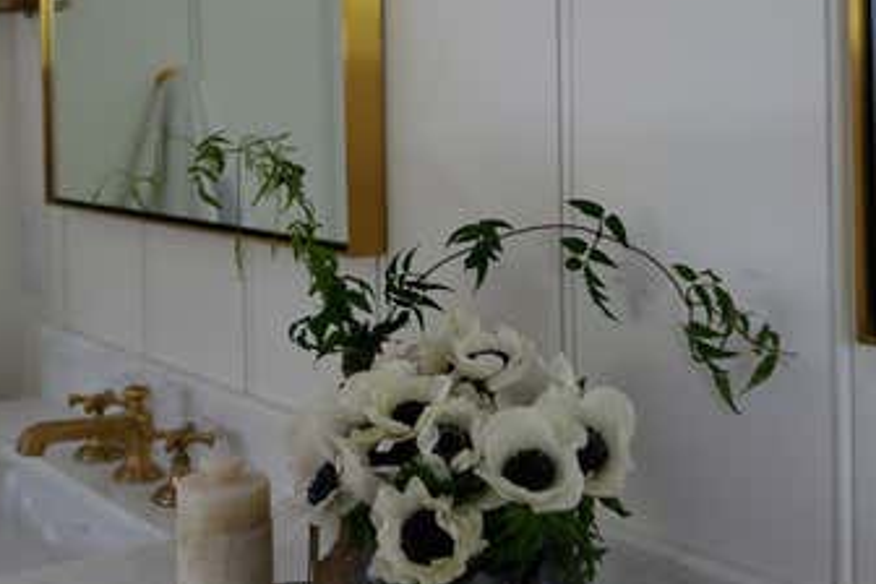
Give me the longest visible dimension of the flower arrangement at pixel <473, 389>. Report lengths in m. roughly 0.366m
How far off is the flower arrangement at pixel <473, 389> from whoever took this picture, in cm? roughly 136.9cm
